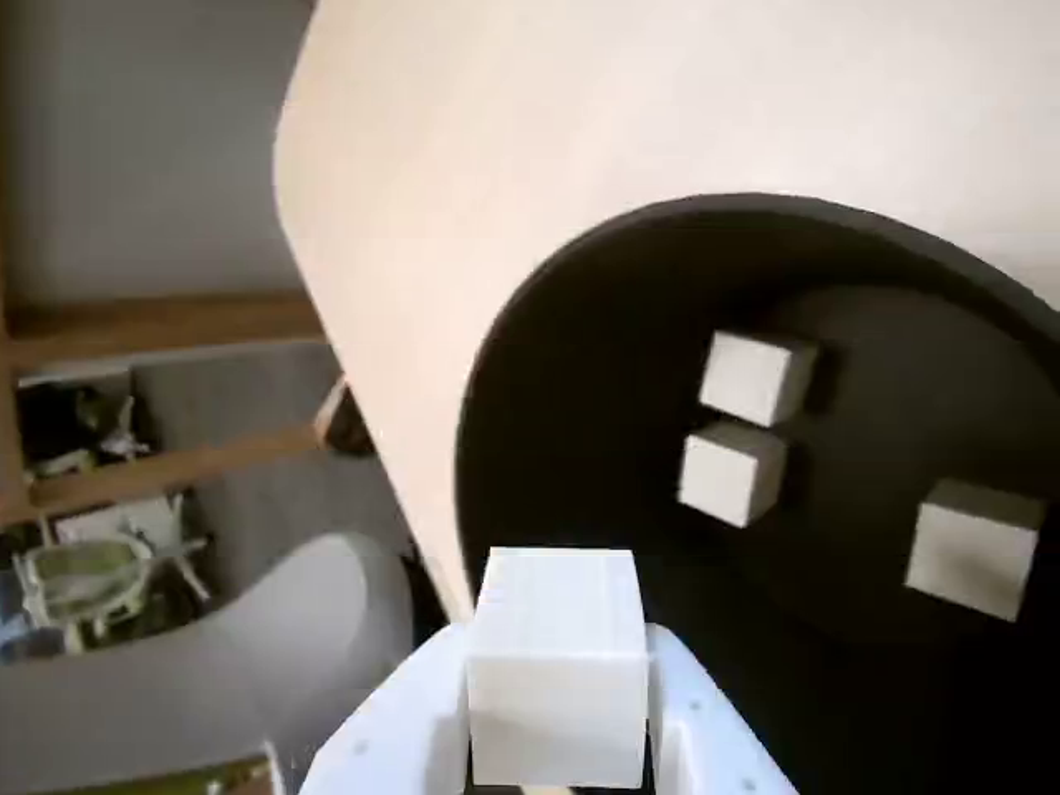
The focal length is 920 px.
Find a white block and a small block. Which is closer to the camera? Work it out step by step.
White block: pixel (978, 534), depth ≈ 17.8 cm
Small block: pixel (734, 462), depth ≈ 22.4 cm
Compare the depths: 17.8 < 22.4
Closer to the camera: white block
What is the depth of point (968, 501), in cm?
18.6
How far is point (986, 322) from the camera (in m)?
0.186
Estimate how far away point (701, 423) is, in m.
0.239
